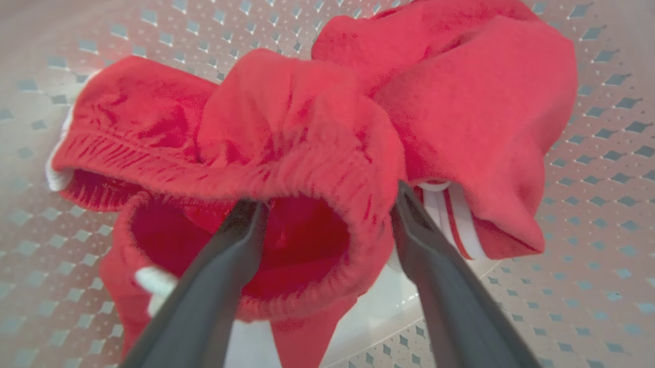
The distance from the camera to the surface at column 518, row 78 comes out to 9.9 cm.
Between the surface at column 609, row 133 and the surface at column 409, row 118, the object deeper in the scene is the surface at column 609, row 133.
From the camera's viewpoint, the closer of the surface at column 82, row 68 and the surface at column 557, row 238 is the surface at column 82, row 68.
